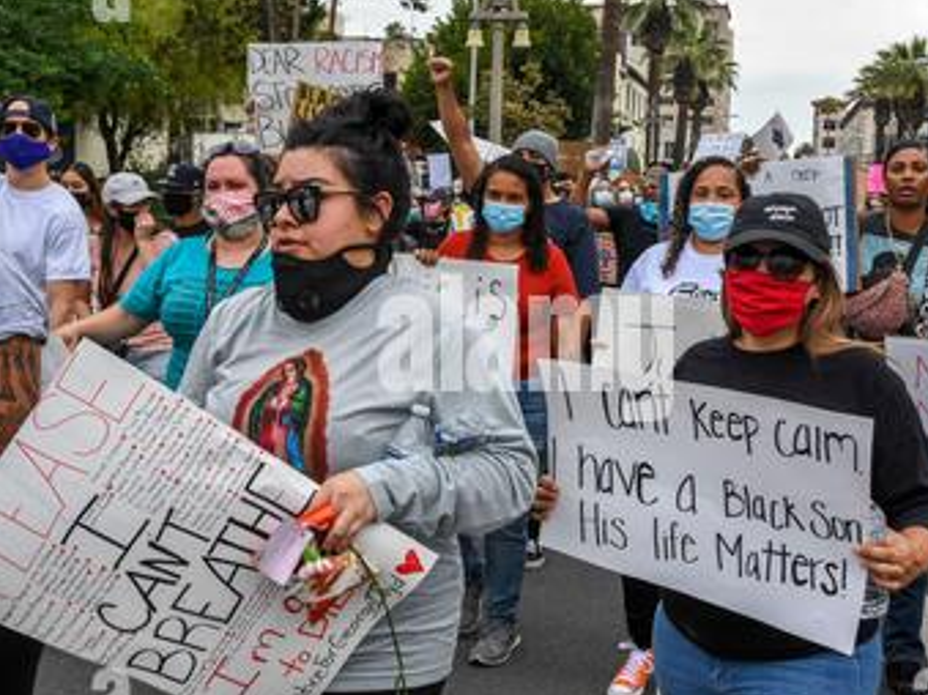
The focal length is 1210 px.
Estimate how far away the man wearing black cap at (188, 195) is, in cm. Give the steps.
Endpoints: (180, 162), (188, 237)
True size ≈ 29.8 cm
Size in pixels = √((188 - 180)² + (237 - 162)²) = 75 px
Distance from the camera = focal length · true size / size in pixels = 1210 · 29.8 / 75 = 480.8 cm
